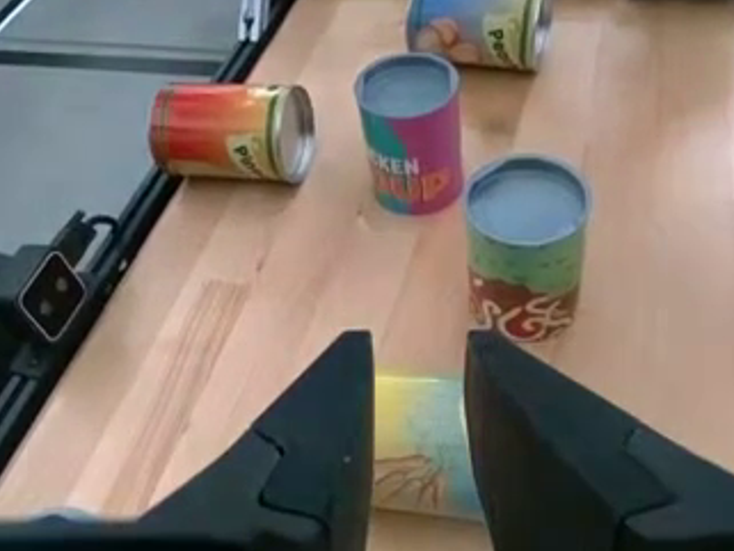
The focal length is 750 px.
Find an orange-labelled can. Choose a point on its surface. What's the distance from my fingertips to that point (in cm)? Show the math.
Where the fingertips would meet: at (425, 368), depth ~ 10.9 cm
Orange-labelled can: at (232, 131), depth ~ 49.8 cm
Forward = object depth - fingertip depth = 49.8 - 10.9 = 38.9 cm
Right of the fingertips ~ -9.1 cm
Down from the fingertips ~ -9.1 cm
Straight-line distance = sqrt(forward**2 + right**2 + down**2) = sqrt(38.9**2 + (-9.1)**2 + (-9.1)**2) = 41.0 cm
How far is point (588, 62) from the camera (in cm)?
57.5
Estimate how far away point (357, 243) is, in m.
0.487
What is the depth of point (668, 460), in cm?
6.7
